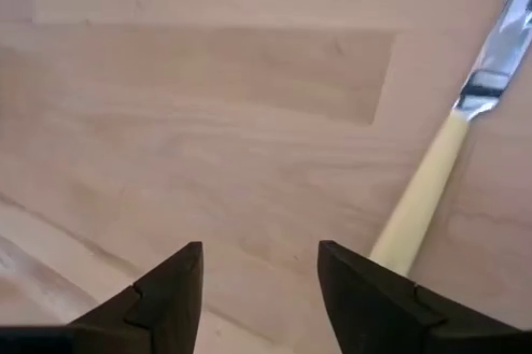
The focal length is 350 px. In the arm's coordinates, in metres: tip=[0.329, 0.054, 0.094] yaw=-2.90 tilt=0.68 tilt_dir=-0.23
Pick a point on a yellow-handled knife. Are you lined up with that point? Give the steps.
Yellow-handled knife: pixel (397, 246)
Where the gripper would land if it went straight down: (352, 219)
Gap right in the picture: about 0.024 m
Gap up in the picture: about -0.012 m
Picture right, in the arm's axes = (cos(yaw), sin(yaw)) = (cos(-2.90), sin(-2.90)) = (-0.971, -0.239)
Picture up, in the arm's axes = (-sin(yaw), cos(yaw)) = (0.239, -0.971)
Move = gap right * picture right + gap up * picture up = 0.024 * (-0.971, -0.239) + (-0.012) * (0.239, -0.971) = (-0.026, 0.006) m
New position = tip + move = (0.329, 0.054) + (-0.026, 0.006) = (0.303, 0.060) m
Distance to move = sqrt((-0.026)^2 + 0.006^2) = 0.027 m
Lined up (within 0.02 m)? 0.027 >= 0.02, so no
